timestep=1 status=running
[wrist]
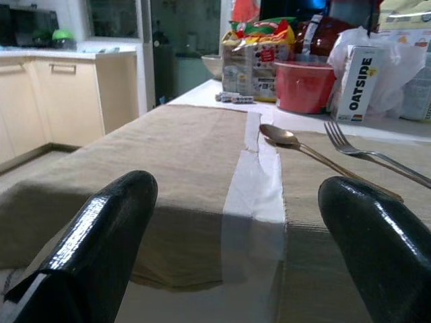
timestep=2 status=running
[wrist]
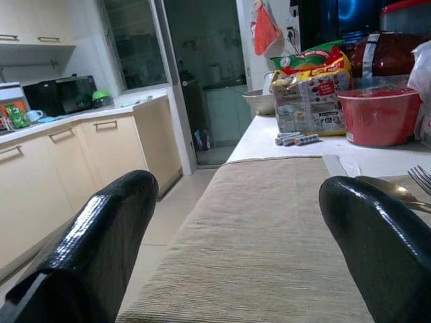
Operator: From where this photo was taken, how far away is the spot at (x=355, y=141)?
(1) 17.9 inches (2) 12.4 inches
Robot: 1
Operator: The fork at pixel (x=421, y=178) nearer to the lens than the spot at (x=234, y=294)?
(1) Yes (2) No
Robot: 2
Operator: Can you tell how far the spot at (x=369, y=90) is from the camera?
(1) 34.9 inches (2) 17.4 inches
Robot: 2
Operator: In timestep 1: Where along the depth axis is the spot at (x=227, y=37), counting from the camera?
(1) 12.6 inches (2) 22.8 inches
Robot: 2
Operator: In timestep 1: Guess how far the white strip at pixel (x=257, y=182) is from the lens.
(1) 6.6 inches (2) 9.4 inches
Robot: 2
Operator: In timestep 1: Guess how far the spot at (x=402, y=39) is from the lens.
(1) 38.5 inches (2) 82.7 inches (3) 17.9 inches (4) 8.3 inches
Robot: 3
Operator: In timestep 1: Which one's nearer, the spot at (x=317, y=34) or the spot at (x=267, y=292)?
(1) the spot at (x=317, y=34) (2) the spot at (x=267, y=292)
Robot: 2
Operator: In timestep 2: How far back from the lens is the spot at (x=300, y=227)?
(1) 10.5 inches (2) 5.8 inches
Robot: 1
